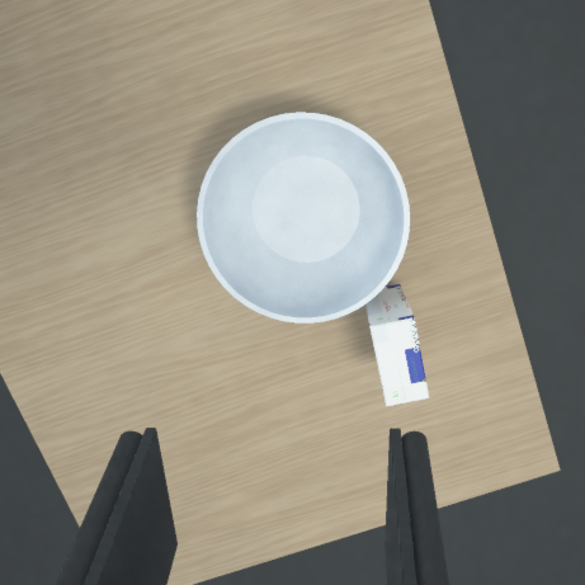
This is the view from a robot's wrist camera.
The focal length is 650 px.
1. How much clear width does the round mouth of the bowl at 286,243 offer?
106 mm
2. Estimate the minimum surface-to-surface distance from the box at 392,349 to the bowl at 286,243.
5 mm
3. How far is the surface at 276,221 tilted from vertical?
90°
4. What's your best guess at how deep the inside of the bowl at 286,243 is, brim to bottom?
43 mm
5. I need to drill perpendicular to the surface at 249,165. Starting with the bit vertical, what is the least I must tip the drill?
48°
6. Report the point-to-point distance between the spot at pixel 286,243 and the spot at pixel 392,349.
98 mm
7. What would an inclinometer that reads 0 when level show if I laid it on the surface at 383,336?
0°
